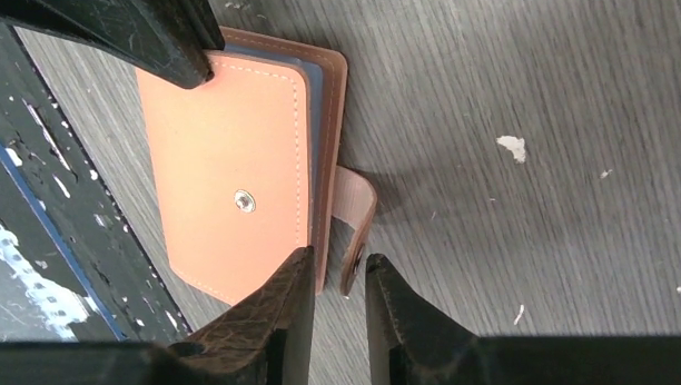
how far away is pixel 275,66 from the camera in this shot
13.5 centimetres
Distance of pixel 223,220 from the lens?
18.0 centimetres
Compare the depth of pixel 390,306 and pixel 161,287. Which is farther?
pixel 161,287
